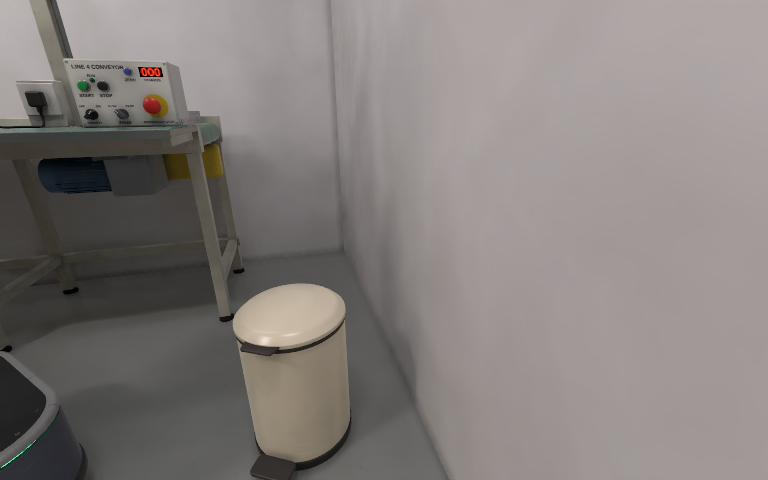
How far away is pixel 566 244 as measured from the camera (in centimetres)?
36.9

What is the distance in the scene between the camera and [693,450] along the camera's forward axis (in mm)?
267

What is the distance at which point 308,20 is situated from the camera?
1.602m

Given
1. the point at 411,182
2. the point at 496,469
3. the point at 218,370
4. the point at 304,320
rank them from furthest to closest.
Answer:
the point at 218,370, the point at 411,182, the point at 304,320, the point at 496,469

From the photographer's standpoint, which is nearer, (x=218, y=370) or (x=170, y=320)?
(x=218, y=370)

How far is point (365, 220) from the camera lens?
1366 millimetres

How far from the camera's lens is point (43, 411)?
2.162 ft

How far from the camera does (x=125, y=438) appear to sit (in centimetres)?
88.4

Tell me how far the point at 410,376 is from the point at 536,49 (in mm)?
866

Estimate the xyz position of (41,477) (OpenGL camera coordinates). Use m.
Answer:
(-0.632, -0.438, -0.629)

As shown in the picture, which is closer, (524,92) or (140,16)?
(524,92)

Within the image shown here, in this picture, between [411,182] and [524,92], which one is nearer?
[524,92]

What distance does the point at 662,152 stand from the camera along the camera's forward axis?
266mm

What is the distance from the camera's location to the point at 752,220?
21.8cm

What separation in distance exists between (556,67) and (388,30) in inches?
24.81

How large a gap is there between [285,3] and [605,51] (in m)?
1.678

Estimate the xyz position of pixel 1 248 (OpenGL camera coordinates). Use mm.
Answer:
(-1769, -39, -1577)

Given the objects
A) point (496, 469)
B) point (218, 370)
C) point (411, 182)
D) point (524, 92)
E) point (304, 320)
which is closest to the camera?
point (524, 92)

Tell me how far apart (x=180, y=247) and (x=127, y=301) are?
31.5 cm

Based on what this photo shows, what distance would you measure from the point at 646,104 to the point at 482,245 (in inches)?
11.49

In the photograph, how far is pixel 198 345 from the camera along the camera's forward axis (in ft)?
4.042

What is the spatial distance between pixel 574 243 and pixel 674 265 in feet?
0.321

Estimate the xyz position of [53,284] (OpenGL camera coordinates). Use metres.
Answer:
(-1.627, -0.219, -1.678)
